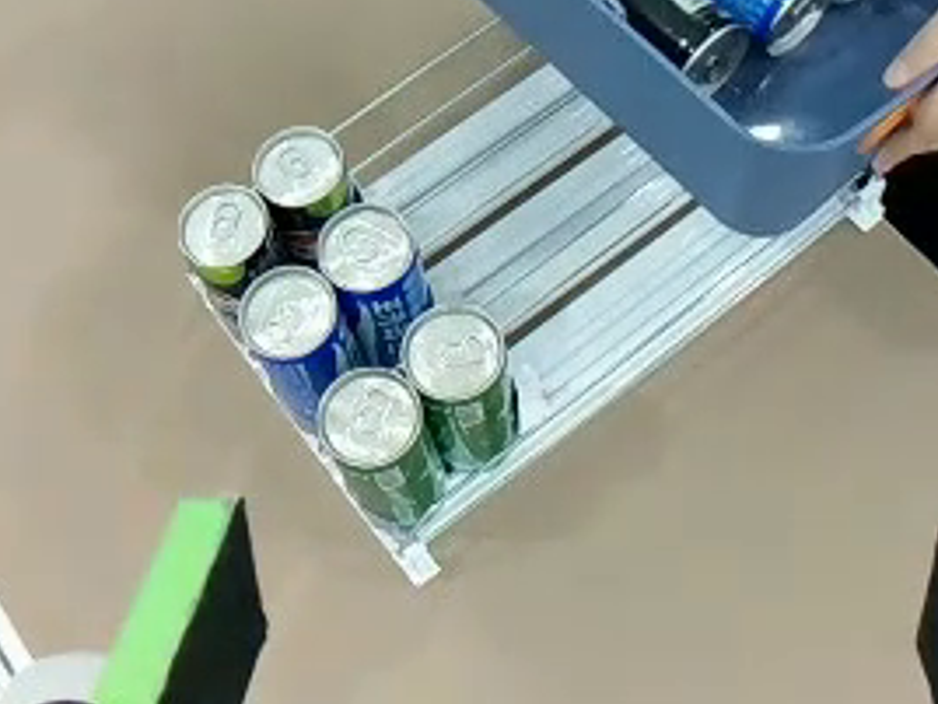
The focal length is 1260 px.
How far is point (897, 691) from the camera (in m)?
0.665
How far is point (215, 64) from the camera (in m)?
0.882
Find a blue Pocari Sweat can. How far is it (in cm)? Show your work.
Position in the image: (295, 327)
Endpoints: (263, 369), (341, 321)
Apparent size = √((341 - 263)² + (369 - 321)²) = 92 px
Physical size ≈ 4.7 cm
Depth = focal length · physical size / apparent size = 1260 · 4.7 / 92 = 64.4 cm
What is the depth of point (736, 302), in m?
0.783
